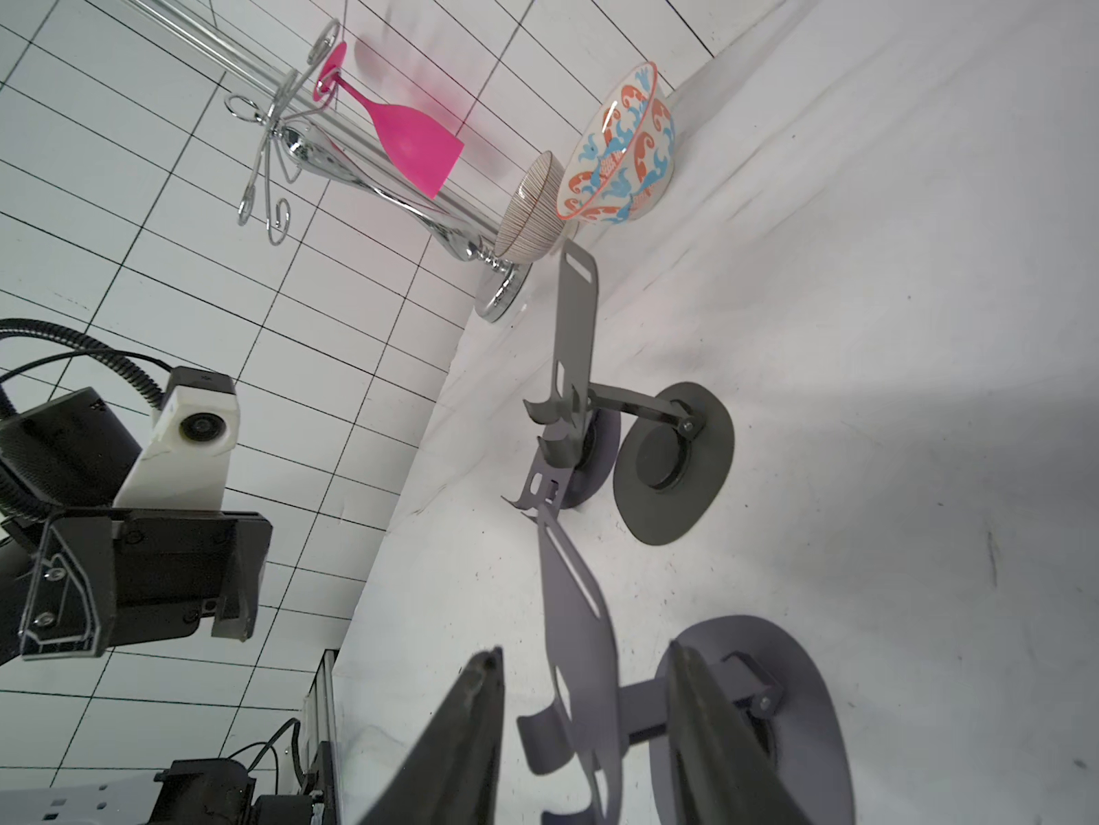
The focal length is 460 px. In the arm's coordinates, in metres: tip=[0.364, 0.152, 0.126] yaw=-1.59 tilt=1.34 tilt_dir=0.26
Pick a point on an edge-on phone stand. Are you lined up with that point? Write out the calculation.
Edge-on phone stand: pixel (674, 456)
Spot straight below the gripper: (616, 685)
Gap right in the picture ≈ -0.034 m (as if seen from straight overhead; perspective puts the point's pixel right of the landing spot)
Gap up in the picture ≈ 0.121 m
Picture right, in the arm's axes = (cos(yaw), sin(yaw)) = (cos(-1.59), sin(-1.59)) = (-0.019, -1.000)
Picture up, in the arm's axes = (-sin(yaw), cos(yaw)) = (1.000, -0.019)
Move = gap right * picture right + gap up * picture up = -0.034 * (-0.019, -1.000) + 0.121 * (1.000, -0.019) = (0.122, 0.032) m
Target = tip + move = (0.364, 0.152) + (0.122, 0.032) = (0.486, 0.184) m
Distance to move = sqrt(0.122^2 + 0.032^2) = 0.126 m
Lined up (within 0.02 m)? 0.126 >= 0.02, so no
